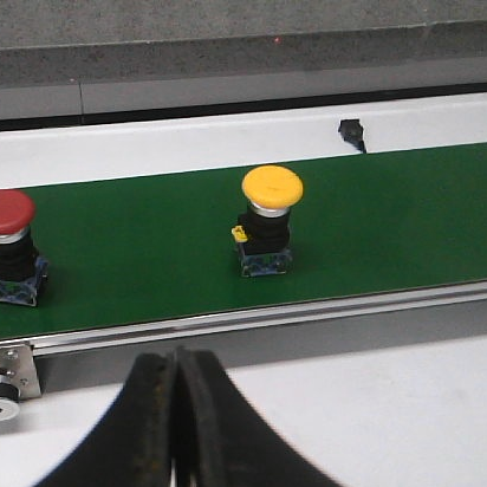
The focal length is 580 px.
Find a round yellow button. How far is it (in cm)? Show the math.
Position in the image: (270, 186)
Opposite edges: (242, 187), (302, 187)
Apparent size = 302 − 242 = 60 px
Real size ≈ 3.8 cm
Depth = focal length × real size / apparent size = 580 × 3.8 / 60 = 36.7 cm
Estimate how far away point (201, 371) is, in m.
0.107
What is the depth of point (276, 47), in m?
0.602
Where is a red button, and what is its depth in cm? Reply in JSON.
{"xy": [1, 212], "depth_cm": 35.2}
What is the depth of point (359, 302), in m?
0.396
